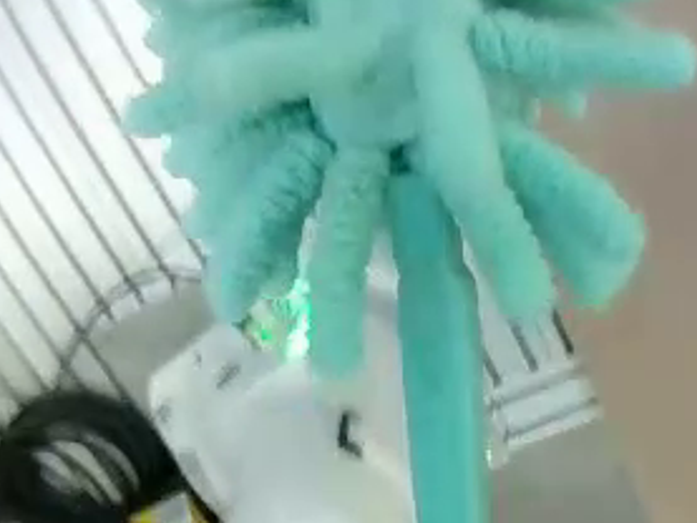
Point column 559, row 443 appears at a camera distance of 147 centimeters.
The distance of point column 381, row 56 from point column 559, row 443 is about 146 centimeters.
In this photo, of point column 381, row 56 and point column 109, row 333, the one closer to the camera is point column 381, row 56.
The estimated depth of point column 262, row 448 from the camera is 53 centimeters.
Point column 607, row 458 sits 148 centimeters from the camera.
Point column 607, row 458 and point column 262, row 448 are 109 centimeters apart.
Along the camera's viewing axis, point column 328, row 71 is 10 centimeters out.
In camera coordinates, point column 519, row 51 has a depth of 10 centimeters.
